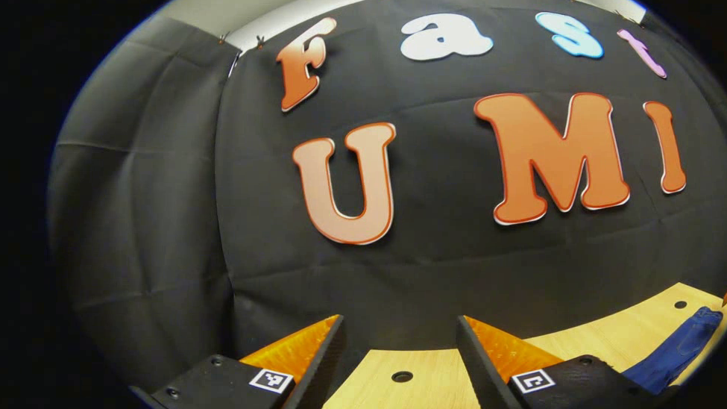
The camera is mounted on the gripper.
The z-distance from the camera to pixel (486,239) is 20.6 inches.
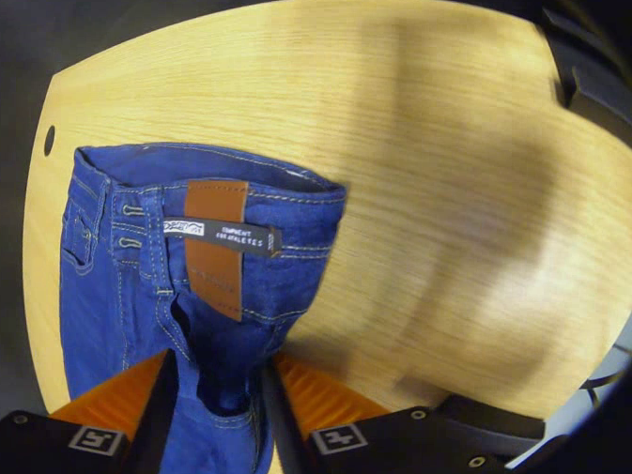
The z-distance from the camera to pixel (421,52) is 3.7 inches.
